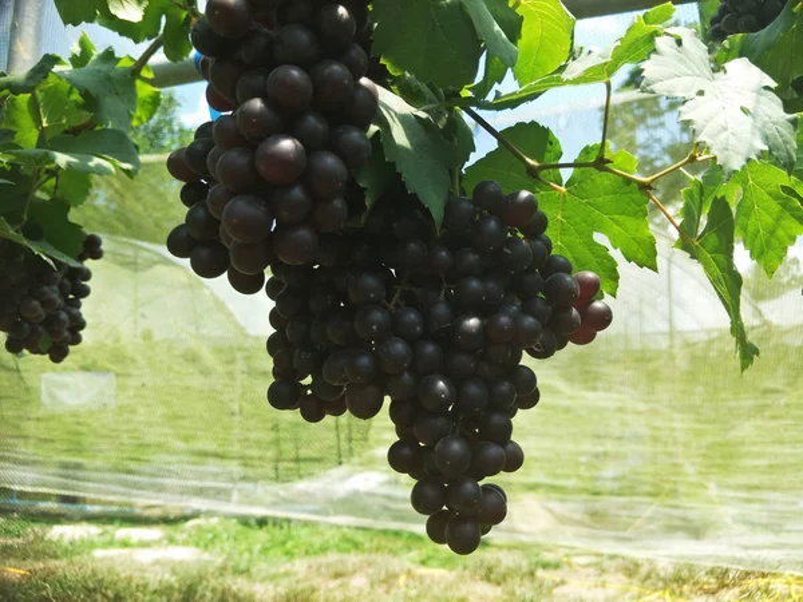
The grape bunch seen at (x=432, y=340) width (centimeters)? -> Approx. 16.5cm
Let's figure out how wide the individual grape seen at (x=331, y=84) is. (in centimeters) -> Approx. 2.2cm
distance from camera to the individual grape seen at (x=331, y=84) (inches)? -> Approx. 20.3in
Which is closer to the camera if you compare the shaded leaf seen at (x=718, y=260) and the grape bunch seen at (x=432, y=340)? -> The grape bunch
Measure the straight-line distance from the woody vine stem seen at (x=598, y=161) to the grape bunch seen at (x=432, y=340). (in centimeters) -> Approx. 16.5cm
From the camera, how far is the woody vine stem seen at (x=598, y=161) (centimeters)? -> Approx. 65.6cm
